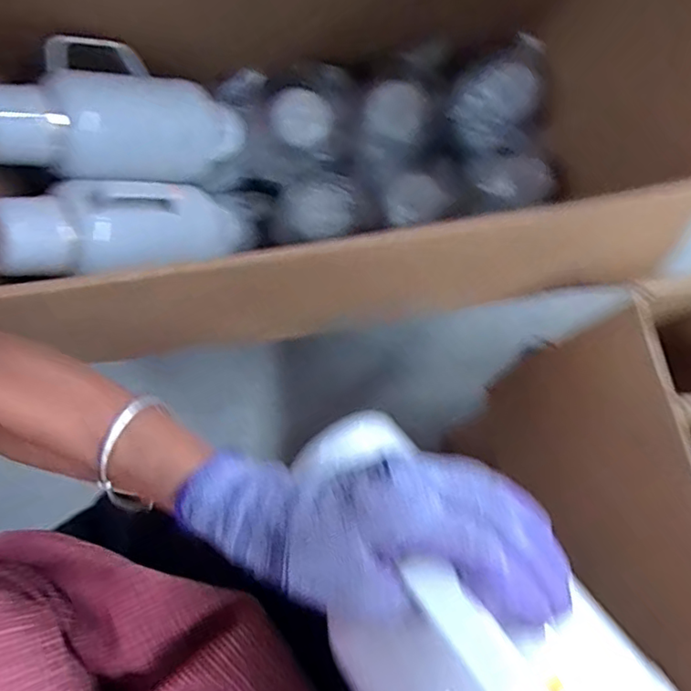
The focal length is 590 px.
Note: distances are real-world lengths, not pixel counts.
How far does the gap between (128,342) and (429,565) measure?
37.7 centimetres

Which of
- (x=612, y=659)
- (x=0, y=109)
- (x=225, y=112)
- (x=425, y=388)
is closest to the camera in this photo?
(x=612, y=659)

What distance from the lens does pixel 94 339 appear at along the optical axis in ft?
1.687

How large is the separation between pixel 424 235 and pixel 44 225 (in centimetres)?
38.5

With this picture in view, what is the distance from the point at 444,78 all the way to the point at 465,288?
0.410 metres

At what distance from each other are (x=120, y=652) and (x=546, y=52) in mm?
866

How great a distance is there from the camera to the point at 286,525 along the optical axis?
26.8 cm

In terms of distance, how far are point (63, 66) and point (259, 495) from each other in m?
0.556

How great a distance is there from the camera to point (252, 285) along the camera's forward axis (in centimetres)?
50.8

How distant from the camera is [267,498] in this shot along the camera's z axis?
27.9 centimetres

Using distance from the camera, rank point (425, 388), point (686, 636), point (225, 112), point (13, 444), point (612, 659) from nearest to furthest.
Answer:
point (612, 659)
point (13, 444)
point (686, 636)
point (225, 112)
point (425, 388)

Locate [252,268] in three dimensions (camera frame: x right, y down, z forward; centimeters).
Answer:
(-7.9, -6.5, 50.1)

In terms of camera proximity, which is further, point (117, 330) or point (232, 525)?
point (117, 330)

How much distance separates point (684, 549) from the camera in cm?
48.4

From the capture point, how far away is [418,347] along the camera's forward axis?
37.82 inches

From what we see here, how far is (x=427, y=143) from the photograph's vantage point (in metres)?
0.847

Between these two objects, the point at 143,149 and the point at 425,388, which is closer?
the point at 143,149

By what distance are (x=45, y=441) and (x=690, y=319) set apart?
0.618m

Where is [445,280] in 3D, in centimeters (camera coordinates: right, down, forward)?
(9.8, -6.4, 58.2)

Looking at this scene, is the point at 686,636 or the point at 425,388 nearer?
the point at 686,636

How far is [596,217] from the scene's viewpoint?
0.564m

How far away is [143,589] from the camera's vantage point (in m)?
0.396

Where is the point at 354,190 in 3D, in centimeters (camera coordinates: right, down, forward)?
(1.2, -20.9, 79.4)
